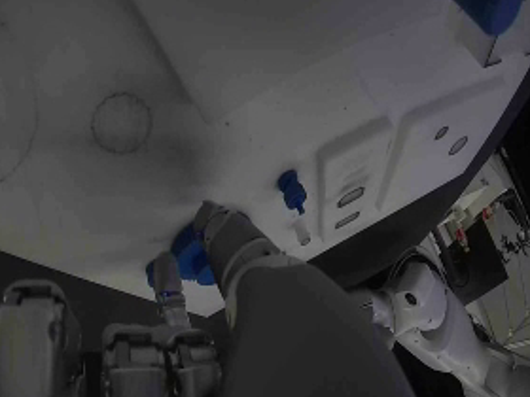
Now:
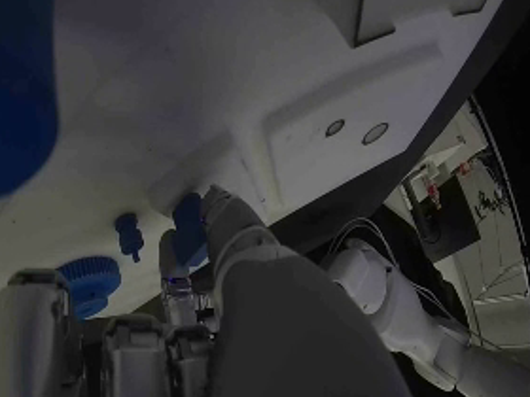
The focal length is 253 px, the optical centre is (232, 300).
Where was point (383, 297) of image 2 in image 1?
[443, 315]
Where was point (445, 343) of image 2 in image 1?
[494, 365]
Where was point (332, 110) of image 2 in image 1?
[445, 116]
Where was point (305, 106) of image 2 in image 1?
[432, 109]
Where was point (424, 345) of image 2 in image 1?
[476, 366]
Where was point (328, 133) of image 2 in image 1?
[436, 136]
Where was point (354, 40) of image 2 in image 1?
[486, 61]
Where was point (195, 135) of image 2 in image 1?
[373, 107]
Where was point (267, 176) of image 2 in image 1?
[386, 171]
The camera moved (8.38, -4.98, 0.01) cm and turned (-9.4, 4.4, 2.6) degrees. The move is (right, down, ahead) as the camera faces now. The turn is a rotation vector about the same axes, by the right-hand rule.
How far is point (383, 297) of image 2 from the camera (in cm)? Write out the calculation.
Match in image 1: (443, 315)
Lens distortion: too large to triangulate
Depth ~ 35.3 cm
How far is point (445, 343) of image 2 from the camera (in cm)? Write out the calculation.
Match in image 1: (494, 365)
Lens distortion: too large to triangulate
Depth ~ 40.4 cm
